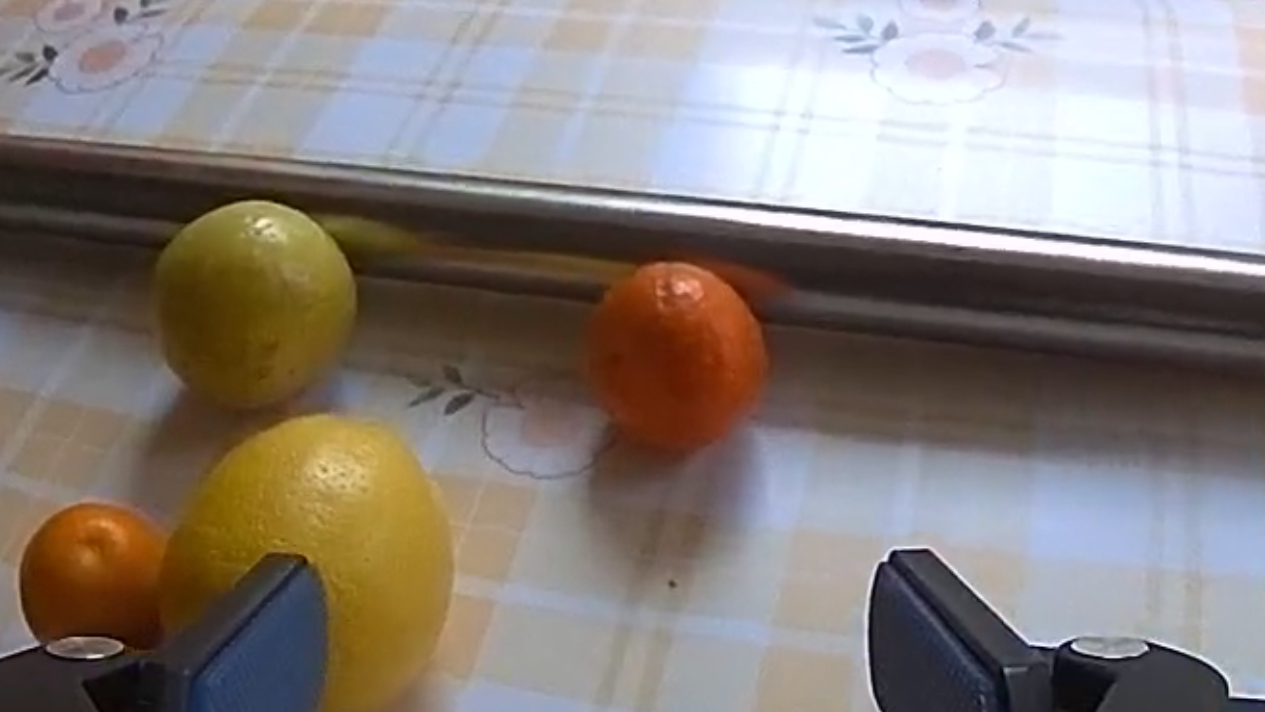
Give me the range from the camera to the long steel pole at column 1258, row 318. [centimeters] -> 29.9 centimetres
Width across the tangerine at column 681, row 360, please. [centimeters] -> 3.9 centimetres
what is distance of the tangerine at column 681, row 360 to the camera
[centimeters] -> 30.1 centimetres
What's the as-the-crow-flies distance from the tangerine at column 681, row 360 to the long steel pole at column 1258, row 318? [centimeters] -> 13.0 centimetres
